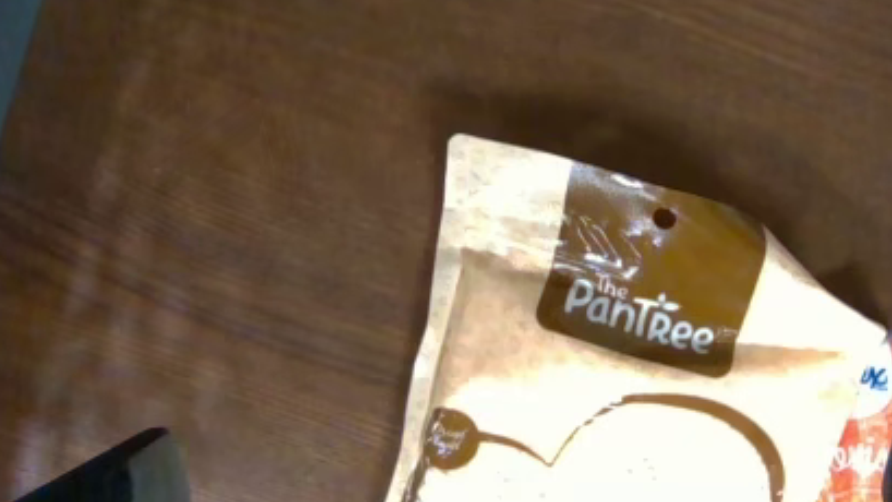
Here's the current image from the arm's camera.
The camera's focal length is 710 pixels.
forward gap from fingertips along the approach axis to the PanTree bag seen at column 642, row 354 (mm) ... 131
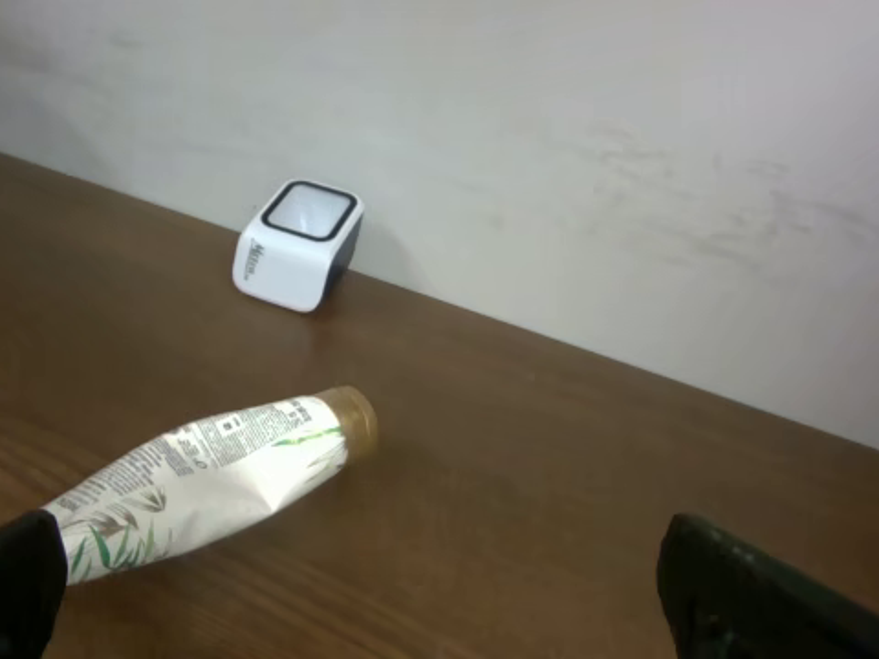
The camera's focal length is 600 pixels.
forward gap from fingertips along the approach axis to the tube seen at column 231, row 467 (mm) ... 174
